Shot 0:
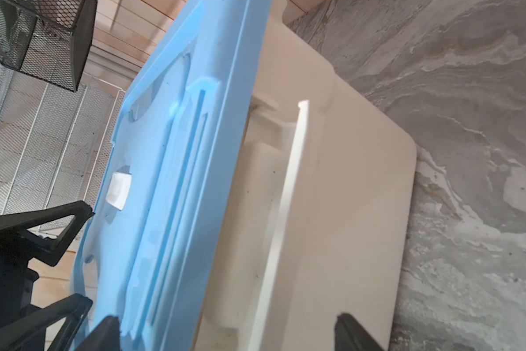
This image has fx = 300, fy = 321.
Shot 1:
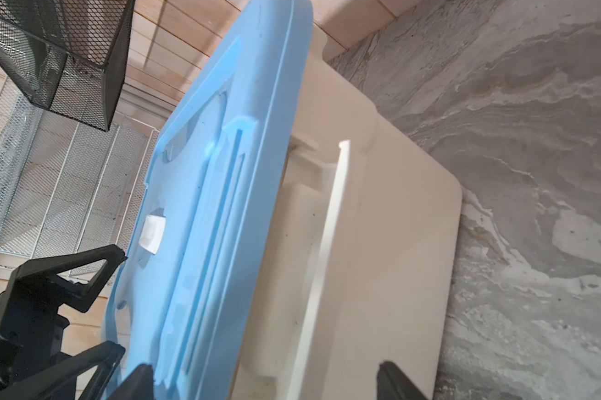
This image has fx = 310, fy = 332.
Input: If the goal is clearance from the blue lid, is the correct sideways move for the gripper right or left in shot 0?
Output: Right
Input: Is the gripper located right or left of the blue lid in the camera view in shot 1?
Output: Right
